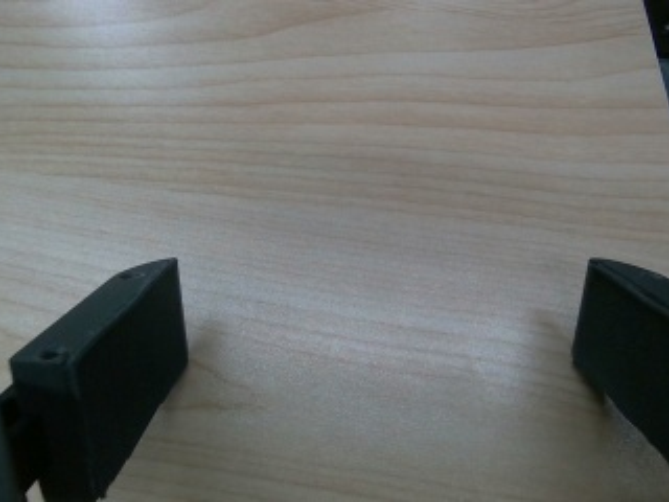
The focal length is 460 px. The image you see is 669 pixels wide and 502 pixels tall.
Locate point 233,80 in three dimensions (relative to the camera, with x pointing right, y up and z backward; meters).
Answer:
(-0.032, 0.053, -0.142)

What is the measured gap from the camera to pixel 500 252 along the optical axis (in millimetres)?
112

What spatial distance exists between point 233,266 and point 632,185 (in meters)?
0.107

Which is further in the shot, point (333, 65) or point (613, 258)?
point (333, 65)

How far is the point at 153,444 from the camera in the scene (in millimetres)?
93

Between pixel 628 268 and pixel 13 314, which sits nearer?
pixel 628 268

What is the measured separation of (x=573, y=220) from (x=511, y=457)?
6.1 cm

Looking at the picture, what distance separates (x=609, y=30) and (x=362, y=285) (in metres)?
0.125

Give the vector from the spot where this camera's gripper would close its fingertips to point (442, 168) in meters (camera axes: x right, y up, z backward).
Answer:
(0.019, 0.029, -0.012)

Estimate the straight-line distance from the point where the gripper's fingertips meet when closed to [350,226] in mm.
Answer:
15

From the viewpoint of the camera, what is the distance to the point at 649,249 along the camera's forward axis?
11.1 centimetres

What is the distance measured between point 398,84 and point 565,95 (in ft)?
0.167

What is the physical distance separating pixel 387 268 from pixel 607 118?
0.083 m

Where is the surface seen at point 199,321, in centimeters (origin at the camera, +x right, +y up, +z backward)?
(-3.1, -1.6, -10.5)

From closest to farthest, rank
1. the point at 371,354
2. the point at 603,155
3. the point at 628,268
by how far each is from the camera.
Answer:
the point at 628,268
the point at 371,354
the point at 603,155

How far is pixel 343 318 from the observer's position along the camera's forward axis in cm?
10.5

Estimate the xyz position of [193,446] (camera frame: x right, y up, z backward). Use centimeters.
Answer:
(-2.9, -4.0, -9.3)

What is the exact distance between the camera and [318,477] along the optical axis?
90 mm

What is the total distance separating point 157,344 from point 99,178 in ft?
0.231

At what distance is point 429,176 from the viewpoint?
0.403 feet

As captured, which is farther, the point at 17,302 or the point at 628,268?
the point at 17,302

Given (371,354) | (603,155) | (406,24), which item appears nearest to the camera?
(371,354)

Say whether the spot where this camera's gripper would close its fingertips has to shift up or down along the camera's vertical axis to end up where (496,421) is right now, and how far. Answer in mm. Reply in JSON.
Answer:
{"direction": "down", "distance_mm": 29}

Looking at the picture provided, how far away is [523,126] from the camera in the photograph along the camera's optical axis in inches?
5.14

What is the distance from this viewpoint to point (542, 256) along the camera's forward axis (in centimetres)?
11.1

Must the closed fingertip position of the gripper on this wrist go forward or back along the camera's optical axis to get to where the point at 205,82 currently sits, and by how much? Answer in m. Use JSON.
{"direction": "forward", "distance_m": 0.029}

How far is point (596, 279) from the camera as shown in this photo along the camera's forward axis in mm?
80
